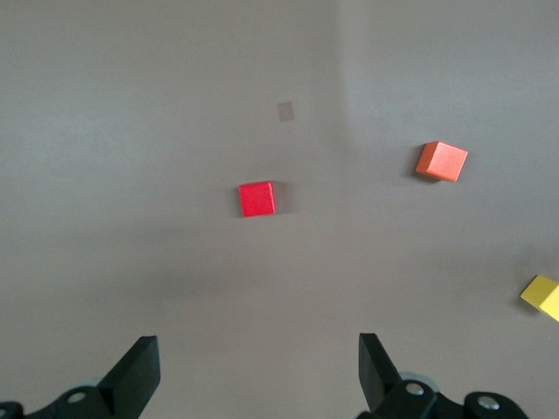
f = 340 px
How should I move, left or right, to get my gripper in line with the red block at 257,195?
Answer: left
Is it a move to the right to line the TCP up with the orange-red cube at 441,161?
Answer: yep
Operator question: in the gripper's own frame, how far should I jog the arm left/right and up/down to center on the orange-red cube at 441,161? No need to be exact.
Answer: 25 centimetres right / 11 centimetres up
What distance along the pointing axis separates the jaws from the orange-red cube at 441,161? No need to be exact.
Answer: about 36 centimetres
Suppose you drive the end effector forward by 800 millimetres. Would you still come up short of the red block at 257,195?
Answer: nope
